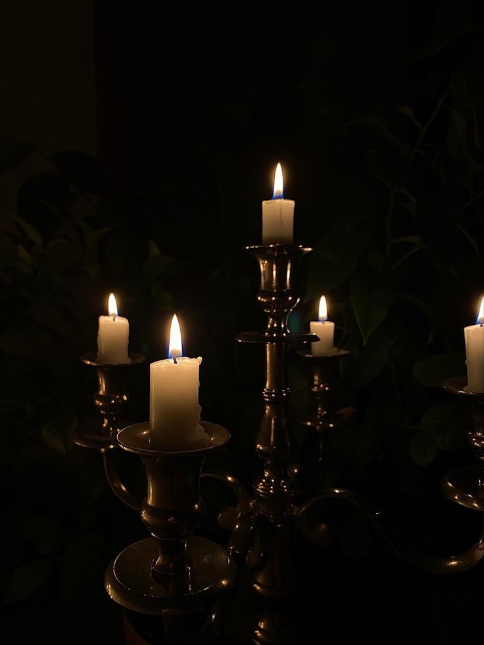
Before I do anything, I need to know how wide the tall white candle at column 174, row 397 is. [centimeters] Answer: ~2.1 centimeters
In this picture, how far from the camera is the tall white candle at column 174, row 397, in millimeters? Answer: ~367 millimeters
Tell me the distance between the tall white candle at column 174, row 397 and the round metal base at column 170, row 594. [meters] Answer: ~0.086 meters
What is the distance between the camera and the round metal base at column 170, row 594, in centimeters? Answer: ~36.7 centimeters
